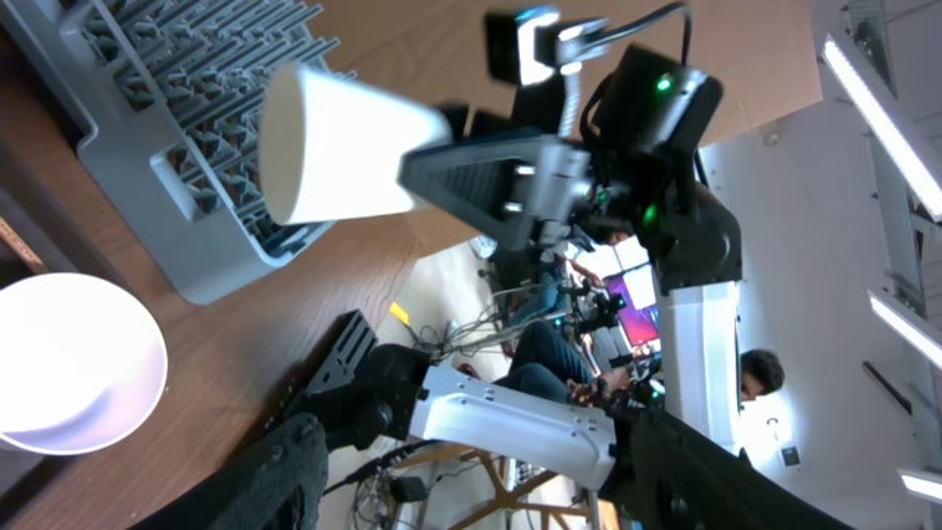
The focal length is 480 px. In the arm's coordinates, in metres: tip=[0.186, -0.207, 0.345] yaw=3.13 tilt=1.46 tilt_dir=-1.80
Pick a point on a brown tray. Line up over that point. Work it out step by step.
Brown tray: pixel (44, 242)
Where the gripper would land: left of the picture
Gap right in the picture ≈ -0.026 m (as if seen from straight overhead; perspective puts the point's pixel right of the landing spot)
Gap up in the picture ≈ 0.230 m
Picture right, in the arm's axes = (cos(yaw), sin(yaw)) = (cos(3.13), sin(3.13)) = (-1.000, 0.012)
Picture up, in the arm's axes = (-sin(yaw), cos(yaw)) = (-0.012, -1.000)
Move = gap right × picture right + gap up × picture up = -0.026 × (-1.000, 0.012) + 0.230 × (-0.012, -1.000) = (0.023, -0.230) m
Target = tip + move = (0.186, -0.207) + (0.023, -0.230) = (0.209, -0.437) m
Length of the move = √(0.023² + (-0.230)²) = 0.231 m
Lined up before the move (within 0.02 m)? 0.231 ≥ 0.02, so no
